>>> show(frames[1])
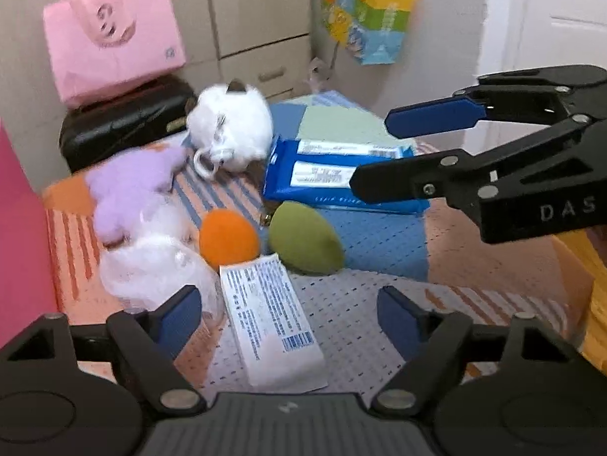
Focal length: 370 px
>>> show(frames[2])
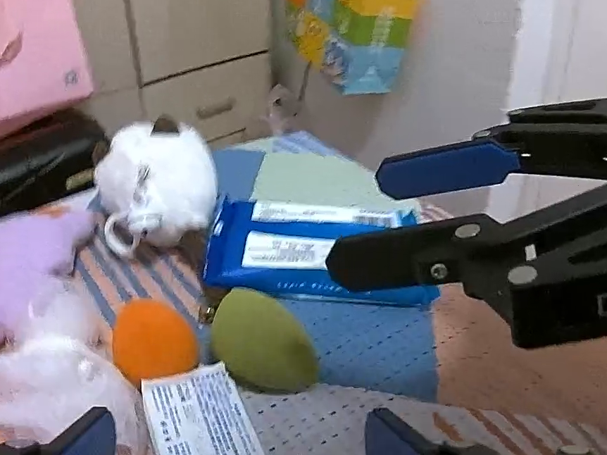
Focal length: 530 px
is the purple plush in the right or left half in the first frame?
left
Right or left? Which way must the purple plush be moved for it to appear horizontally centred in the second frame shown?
right
